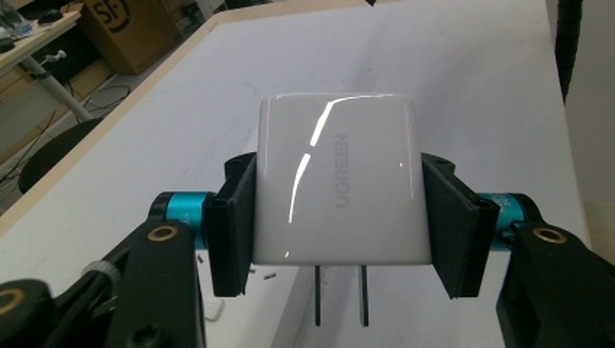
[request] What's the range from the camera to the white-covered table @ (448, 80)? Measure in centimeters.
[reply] 30.4 cm
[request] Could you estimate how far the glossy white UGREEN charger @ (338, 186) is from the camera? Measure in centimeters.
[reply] 8.6 cm
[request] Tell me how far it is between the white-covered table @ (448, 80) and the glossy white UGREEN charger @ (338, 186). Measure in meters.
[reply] 0.269 m
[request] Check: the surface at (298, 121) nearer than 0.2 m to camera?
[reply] Yes
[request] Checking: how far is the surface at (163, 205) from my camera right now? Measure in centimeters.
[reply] 7.9 cm
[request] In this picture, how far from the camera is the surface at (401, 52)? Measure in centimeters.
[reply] 35.7 cm
